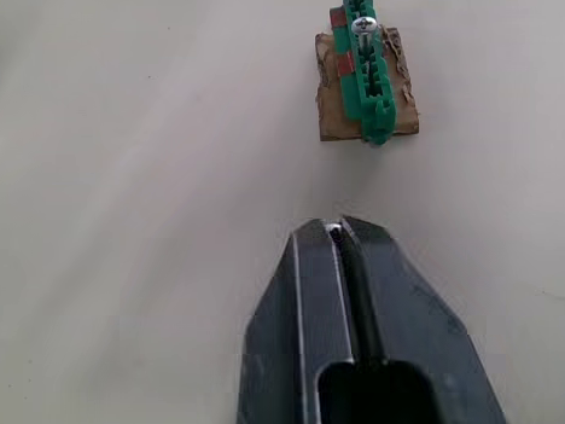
Who's closer to the camera, the surface at (373, 319) or the surface at (331, 120)? Return JSON.
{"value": "surface at (373, 319)"}
From the camera, how far is the surface at (252, 144) (inches)? Return JSON.
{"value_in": 5.0}
Given 9 inches, is the surface at (115, 360) nearer the camera than that? Return JSON.
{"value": true}
What's the depth of the surface at (231, 126) in this frame (inches)? Return JSON.
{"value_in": 5.2}
